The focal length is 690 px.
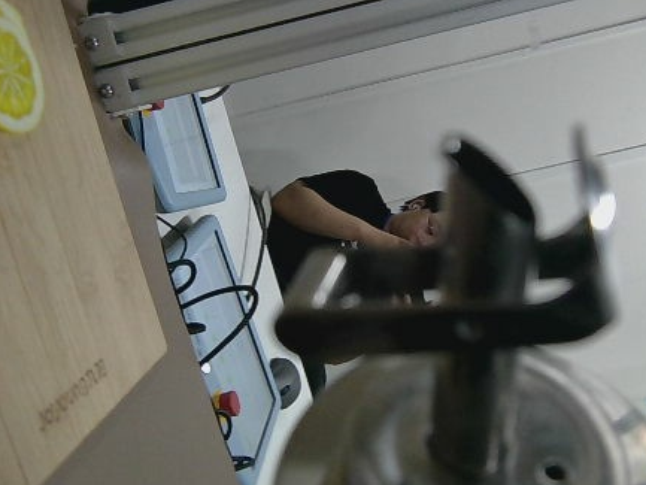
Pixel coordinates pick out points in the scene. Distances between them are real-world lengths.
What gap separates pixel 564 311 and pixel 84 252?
1.045ft

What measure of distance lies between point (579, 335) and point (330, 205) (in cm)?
171.3

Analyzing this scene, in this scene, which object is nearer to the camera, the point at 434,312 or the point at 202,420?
the point at 434,312

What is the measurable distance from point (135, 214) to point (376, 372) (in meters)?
0.331

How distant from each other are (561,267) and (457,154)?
0.138 feet

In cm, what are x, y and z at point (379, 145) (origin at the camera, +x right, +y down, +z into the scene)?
(20.1, -34.4, 243.2)

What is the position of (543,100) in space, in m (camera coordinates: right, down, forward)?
(0.759, -0.488, 2.313)

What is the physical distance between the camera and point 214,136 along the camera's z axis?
1.123 meters

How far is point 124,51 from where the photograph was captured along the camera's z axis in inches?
19.24

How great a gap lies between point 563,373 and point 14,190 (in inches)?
11.06

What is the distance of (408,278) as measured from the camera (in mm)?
214

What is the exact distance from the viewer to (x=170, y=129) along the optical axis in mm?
847

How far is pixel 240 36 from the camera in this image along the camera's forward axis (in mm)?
479

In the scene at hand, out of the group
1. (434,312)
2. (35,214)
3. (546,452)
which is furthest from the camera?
(35,214)

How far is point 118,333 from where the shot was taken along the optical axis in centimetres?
42.7

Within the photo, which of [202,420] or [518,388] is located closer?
[518,388]

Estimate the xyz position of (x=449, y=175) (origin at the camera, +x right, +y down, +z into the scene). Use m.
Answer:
(0.031, -0.016, 0.166)

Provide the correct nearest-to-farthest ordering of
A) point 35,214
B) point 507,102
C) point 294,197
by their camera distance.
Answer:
1. point 35,214
2. point 294,197
3. point 507,102

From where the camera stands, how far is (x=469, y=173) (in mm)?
161

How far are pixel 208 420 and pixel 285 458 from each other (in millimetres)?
372

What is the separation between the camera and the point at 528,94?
2316 millimetres

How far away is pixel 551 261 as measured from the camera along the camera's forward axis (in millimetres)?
175

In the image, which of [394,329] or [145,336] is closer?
[394,329]
